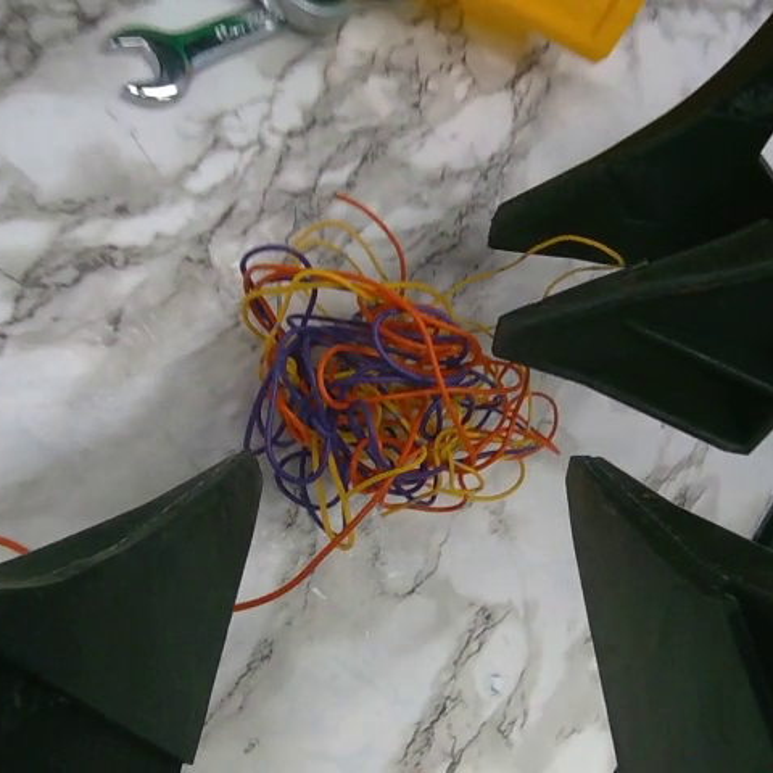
Looking at the image, is the yellow bin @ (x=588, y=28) situated on the gripper's left or right? right
Could you work out how far sideways the hand needs to shift to line up with the wrench, in centimeters? Roughly is fine. Write numbers in words. eight centimetres to the left
Moving forward 30 centimetres along where it's aimed, does the hand stay short of the wrench? Yes or no? no
